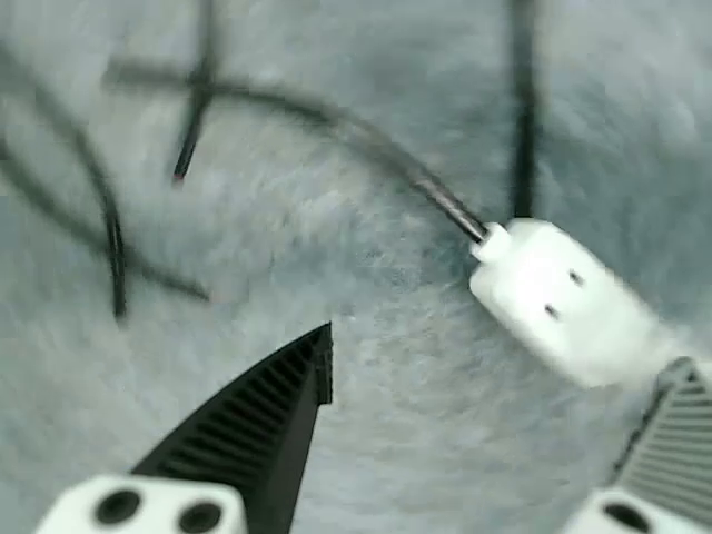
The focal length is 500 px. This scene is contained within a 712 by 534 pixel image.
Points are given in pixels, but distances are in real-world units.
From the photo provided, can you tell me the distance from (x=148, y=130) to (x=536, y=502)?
198mm

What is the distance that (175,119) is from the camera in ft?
0.49

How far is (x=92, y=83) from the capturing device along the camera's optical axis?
0.15 metres

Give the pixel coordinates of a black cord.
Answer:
(373, 142)

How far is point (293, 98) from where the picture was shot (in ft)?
0.48

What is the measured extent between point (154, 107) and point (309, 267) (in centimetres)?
6.7

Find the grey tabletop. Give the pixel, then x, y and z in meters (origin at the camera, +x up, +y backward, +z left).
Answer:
[334,256], at (0.004, -0.163, 0.007)

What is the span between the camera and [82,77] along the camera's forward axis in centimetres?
14.5

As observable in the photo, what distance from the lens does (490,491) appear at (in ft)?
0.66

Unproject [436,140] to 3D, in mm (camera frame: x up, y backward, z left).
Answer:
(37, -147, -24)

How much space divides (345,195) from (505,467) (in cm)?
12.5

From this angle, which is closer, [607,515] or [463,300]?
[607,515]

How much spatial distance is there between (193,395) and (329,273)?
0.238ft

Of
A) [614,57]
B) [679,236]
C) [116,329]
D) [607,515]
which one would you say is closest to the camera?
[607,515]

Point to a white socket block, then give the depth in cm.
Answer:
[556, 298], 14.4 cm

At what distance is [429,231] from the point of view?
15.8 centimetres

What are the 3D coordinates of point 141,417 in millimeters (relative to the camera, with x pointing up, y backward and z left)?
(-57, -193, 81)

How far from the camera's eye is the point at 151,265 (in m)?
0.17

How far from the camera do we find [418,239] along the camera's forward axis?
6.29 inches

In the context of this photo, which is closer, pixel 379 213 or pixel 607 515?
pixel 607 515
